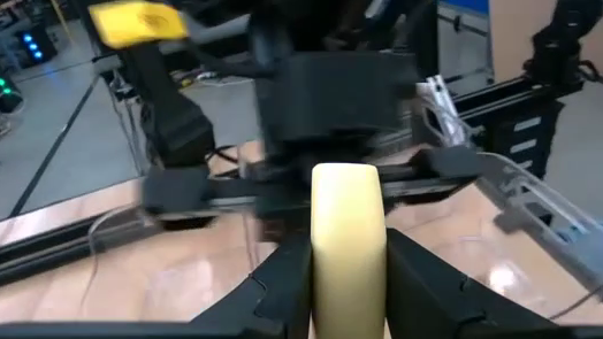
How far is the point at (439,318) from me, looking through this camera? Use centimetres. Tell me briefly. It's 6.5 cm away.
How much deeper does the point at (280,230) sit in the image than the point at (300,325)? Use centimetres. Tell me briefly. Depth difference is 11.7 cm.
is the point at (470,62) more distant from the lens than the point at (584,306)
True or false? true
Give the depth of the point at (582,186) relative to the camera. Use centimetres. Tell me briefly. About 148.1 cm.
Please tell me the depth of the point at (193,210) as seen from the camera. Use centimetres. Tell me briefly. Its depth is about 17.5 cm.
Please estimate how far the point at (439,318) lies from the point at (193,210). Use centimetres. Tell me briefly. 13.3 cm or so.
